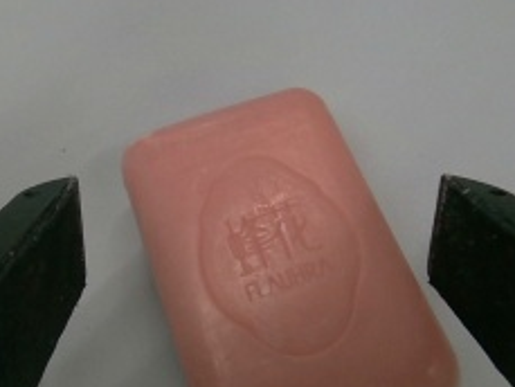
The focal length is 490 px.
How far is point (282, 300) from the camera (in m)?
0.100
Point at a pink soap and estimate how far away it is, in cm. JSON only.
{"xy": [286, 268], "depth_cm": 10.3}
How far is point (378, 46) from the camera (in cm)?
15.7
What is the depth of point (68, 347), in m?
0.124
